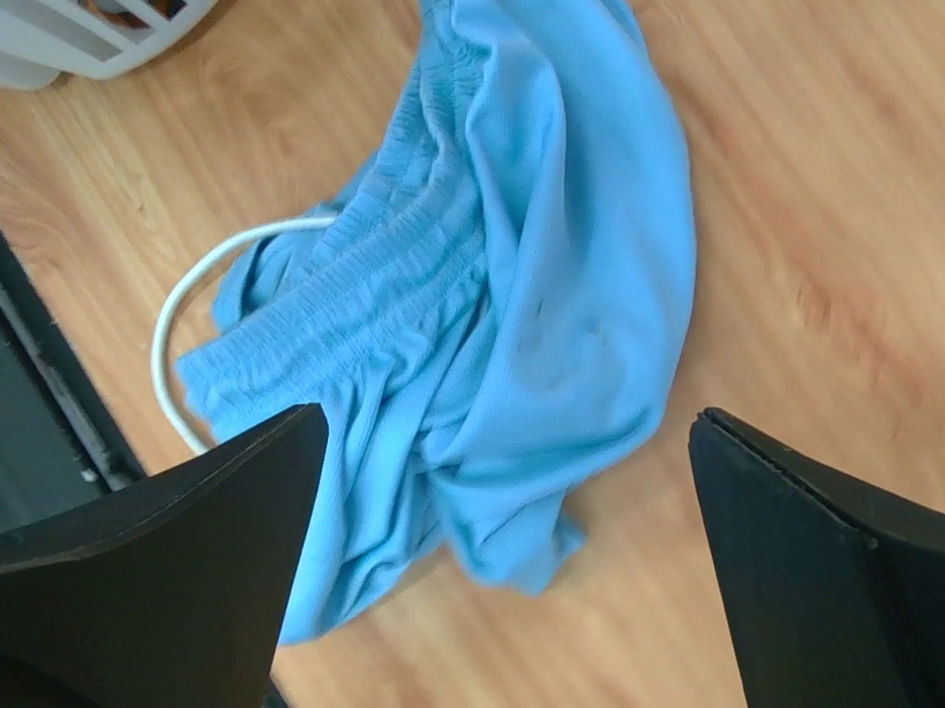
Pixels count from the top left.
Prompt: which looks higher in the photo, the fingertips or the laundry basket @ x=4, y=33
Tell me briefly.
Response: The laundry basket @ x=4, y=33 is higher in the photo.

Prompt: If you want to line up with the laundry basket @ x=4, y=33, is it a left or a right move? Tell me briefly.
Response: left

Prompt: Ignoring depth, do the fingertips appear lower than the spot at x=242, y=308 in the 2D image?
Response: Yes.

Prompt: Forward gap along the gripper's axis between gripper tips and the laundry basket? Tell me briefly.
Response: About 0.199 m along the axis.

